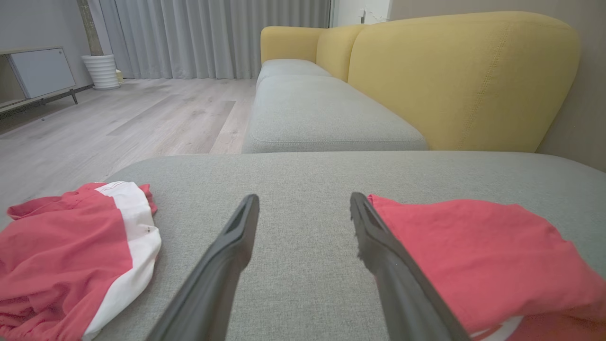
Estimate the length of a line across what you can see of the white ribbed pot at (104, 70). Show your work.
Physical size ~ 27.8 cm
Edges: (90, 74), (115, 68)
Apparent size = sqrt((115 - 90)**2 + (74 - 68)**2) = 26 px
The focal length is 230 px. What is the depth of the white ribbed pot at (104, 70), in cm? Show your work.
Depth = focal length * physical size / apparent size = 230 * 27.8 / 26 = 245.9 cm
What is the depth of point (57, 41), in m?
2.19
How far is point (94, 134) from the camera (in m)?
1.48
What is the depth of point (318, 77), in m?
1.42
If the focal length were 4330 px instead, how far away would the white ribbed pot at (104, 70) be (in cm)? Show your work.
Depth = focal length * physical size / apparent size = 4330 * 27.8 / 26 = 4629.8 cm
